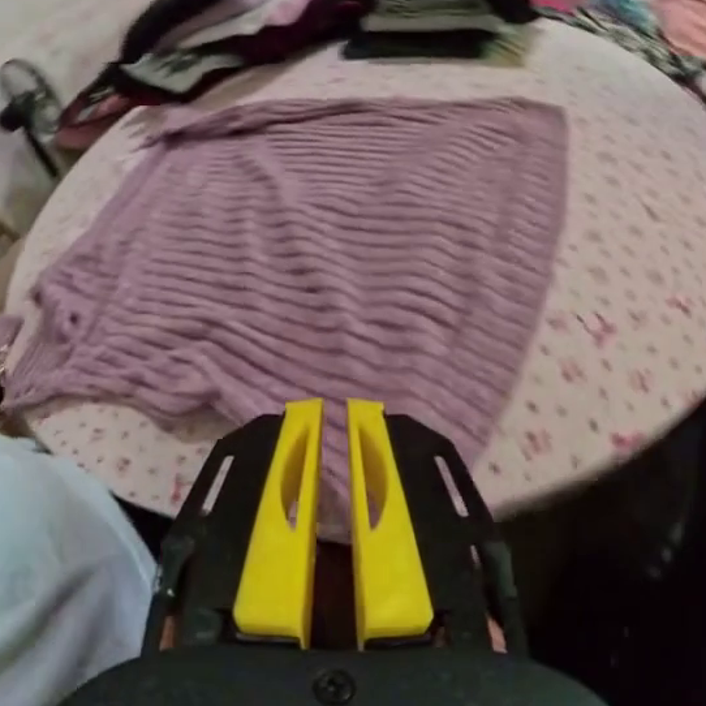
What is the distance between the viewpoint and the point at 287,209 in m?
0.355

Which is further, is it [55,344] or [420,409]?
[55,344]

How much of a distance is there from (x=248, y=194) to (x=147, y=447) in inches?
11.27

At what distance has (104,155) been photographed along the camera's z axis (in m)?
0.674

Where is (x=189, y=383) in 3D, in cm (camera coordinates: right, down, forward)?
(-13.6, 2.3, 28.5)

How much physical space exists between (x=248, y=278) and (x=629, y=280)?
12.95 inches

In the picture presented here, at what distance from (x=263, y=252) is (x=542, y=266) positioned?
0.800 feet

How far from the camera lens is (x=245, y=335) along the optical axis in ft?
0.960

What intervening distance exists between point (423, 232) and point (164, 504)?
30.4cm

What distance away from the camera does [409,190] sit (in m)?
0.333

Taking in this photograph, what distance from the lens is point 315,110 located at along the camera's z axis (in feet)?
1.494

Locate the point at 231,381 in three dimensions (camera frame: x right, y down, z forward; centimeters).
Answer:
(-9.6, 2.0, 27.6)

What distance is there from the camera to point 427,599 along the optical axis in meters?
0.057

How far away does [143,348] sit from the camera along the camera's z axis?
0.318 m

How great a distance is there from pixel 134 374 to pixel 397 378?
9.50 inches

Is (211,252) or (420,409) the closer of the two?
(420,409)

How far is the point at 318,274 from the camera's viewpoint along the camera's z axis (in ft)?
1.004

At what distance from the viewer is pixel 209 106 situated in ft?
2.042

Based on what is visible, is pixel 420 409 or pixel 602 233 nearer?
pixel 420 409

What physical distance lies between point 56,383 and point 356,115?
49.5 centimetres

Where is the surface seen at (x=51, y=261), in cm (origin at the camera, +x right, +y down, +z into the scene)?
(-50.0, -17.4, 48.4)

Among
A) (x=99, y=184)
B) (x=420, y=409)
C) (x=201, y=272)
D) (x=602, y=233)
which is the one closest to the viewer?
(x=420, y=409)

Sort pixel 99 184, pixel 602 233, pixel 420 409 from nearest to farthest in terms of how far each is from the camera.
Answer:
pixel 420 409 < pixel 602 233 < pixel 99 184
